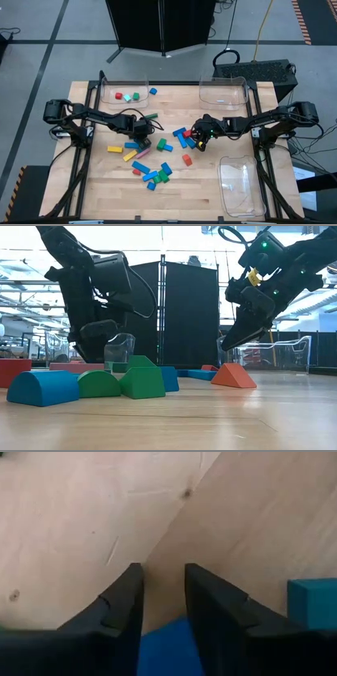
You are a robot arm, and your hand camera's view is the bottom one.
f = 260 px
How far to the left or right of where the gripper is pointing is the teal block near (329, 604)? Answer in centimeters. Format: JSON Count right as positive.
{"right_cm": 6.1}
What's the fingertip-to-target distance if the target is the blue block near (164, 644)? Answer in centimeters. Format: JSON
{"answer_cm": 2.7}
